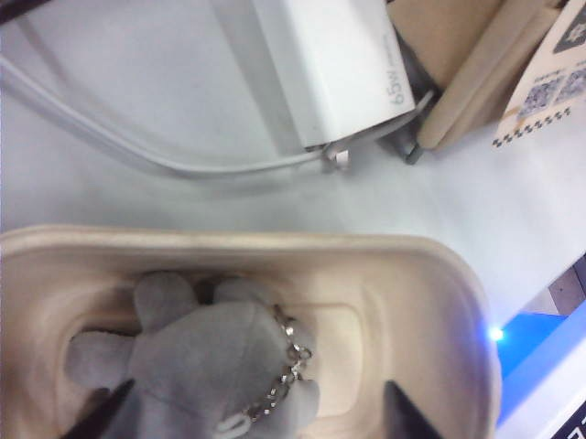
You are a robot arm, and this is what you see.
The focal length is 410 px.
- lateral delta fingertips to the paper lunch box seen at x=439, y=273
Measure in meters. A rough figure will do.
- Should be 0.06 m to the right.
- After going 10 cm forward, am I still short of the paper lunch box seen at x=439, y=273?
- no
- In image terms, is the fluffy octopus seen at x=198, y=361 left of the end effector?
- yes
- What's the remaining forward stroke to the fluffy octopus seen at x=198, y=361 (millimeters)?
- The fluffy octopus seen at x=198, y=361 is 19 mm ahead.
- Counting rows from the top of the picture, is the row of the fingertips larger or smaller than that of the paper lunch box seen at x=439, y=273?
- The row number is larger for the fingertips.
